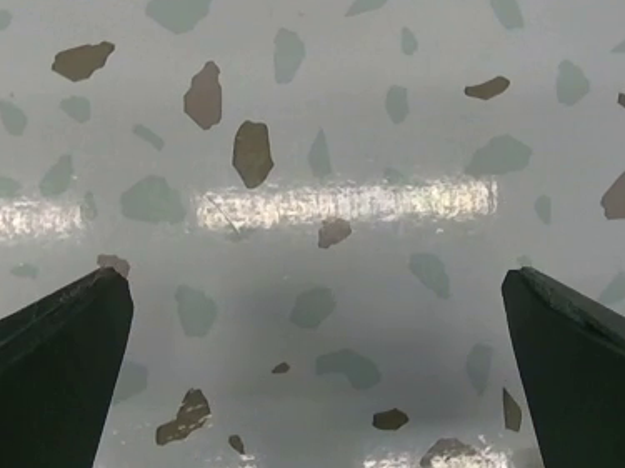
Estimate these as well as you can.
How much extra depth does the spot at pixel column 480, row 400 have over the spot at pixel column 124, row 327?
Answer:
1.8 inches.
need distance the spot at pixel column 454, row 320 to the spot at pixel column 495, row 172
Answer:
1.8 inches.
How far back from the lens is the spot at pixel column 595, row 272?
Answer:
7.7 inches.
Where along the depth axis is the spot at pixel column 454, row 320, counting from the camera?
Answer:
7.7 inches.
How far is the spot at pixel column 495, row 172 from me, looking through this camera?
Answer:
7.8 inches.
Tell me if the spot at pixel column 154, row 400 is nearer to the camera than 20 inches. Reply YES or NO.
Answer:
YES.
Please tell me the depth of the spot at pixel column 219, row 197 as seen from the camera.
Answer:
7.8 inches.
